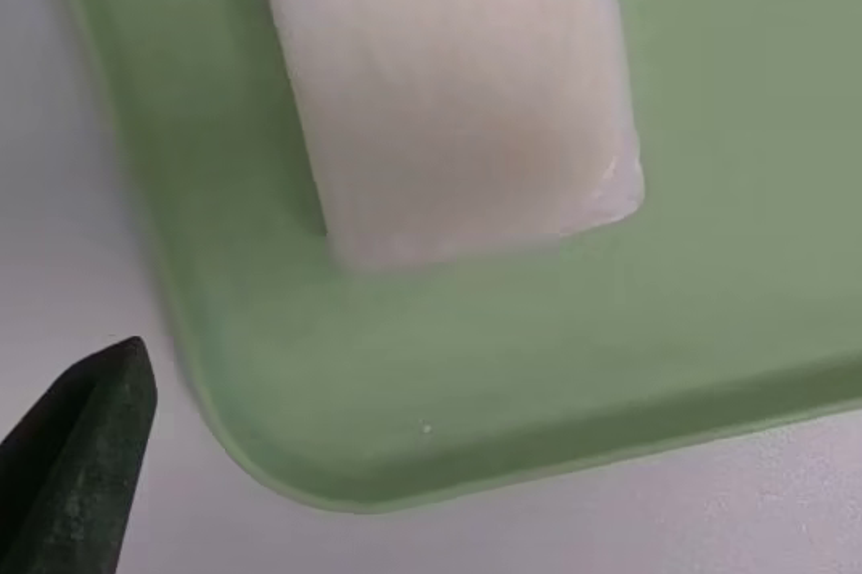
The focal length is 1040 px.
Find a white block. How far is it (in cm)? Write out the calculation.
Location: (439, 29)
Edge pixels: (282, 50), (618, 1)
Span in pixels = sqrt((618 - 282)**2 + (50 - 1)**2) = 340 px
Real span ~ 5.9 cm
Distance from the camera = focal length * real span / span in pixels = 1040 * 5.9 / 340 = 18.0 cm
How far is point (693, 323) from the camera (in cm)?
22.7
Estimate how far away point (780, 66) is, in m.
0.209
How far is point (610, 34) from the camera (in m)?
0.181
